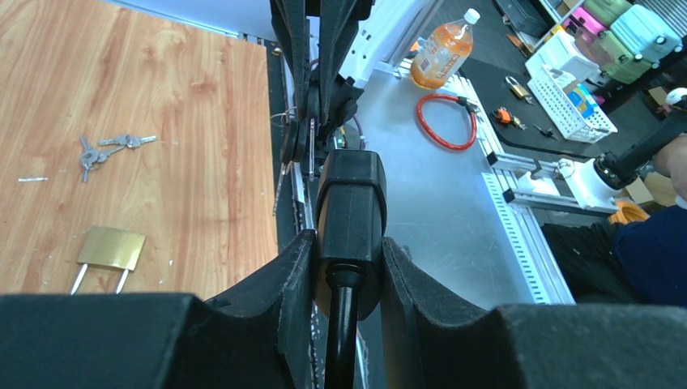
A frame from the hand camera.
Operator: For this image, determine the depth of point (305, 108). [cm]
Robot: 17.8 cm
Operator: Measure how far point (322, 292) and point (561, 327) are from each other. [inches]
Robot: 3.7 in
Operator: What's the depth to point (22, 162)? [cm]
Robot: 41.7 cm
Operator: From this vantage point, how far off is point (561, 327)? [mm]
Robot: 33 mm
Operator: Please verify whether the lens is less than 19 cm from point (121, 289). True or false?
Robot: false
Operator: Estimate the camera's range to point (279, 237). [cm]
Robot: 52.2 cm
